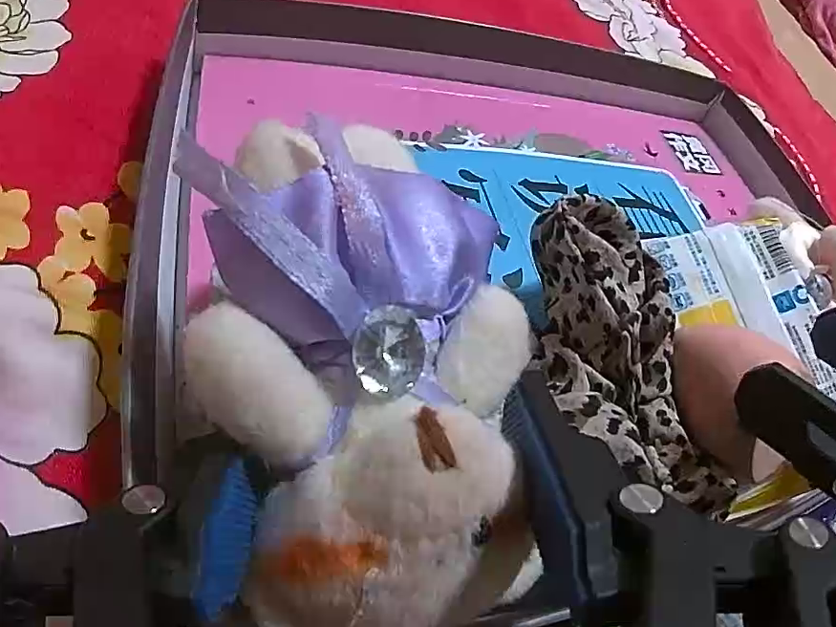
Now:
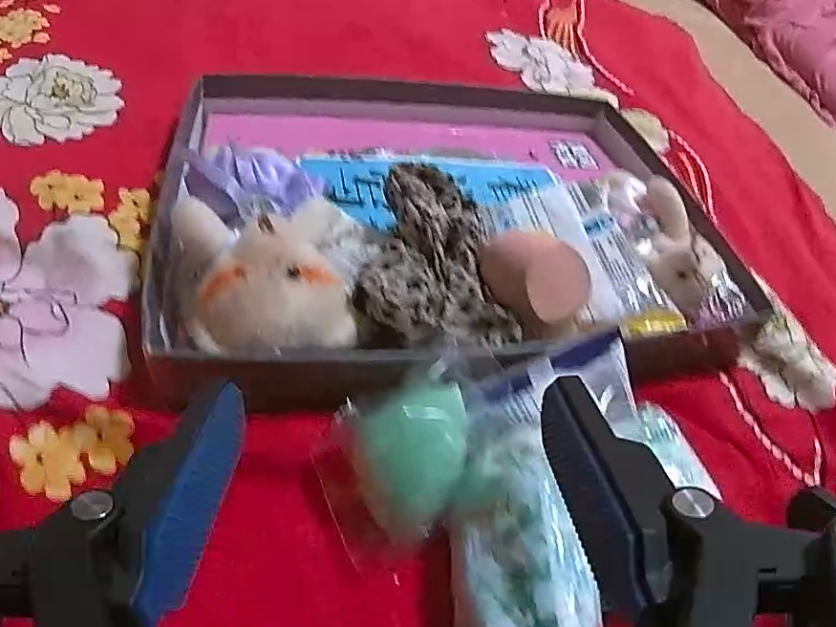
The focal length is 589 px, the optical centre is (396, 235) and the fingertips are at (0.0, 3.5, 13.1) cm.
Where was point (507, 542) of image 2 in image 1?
out of view
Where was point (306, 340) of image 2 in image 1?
[475, 613]
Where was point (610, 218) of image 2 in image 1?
[804, 288]
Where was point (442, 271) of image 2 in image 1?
[640, 411]
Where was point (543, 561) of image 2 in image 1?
out of view
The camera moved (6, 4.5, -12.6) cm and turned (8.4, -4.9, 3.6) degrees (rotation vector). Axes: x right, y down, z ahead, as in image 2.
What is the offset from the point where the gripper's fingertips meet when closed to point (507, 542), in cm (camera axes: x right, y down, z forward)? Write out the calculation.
In image 1: out of view, so can't triangulate
Depth ≈ 16.4 cm
Right of the camera ≈ 3.5 cm
Down from the camera ≈ 9.6 cm
Offset = (right, down, depth) - fingertips = (3.5, 9.6, 16.4) - (0.0, 3.5, 13.1) = (3.5, 6.1, 3.3) cm
Between the fingers? no
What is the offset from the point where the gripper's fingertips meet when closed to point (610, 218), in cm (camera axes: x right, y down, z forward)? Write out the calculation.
In image 1: (804, 288)
Lens distortion: too large to triangulate
Depth ≈ 29.1 cm
Right of the camera ≈ 11.1 cm
Down from the camera ≈ -0.9 cm
Offset = (right, down, depth) - fingertips = (11.1, -0.9, 29.1) - (0.0, 3.5, 13.1) = (11.1, -4.4, 16.0) cm
Between the fingers? no
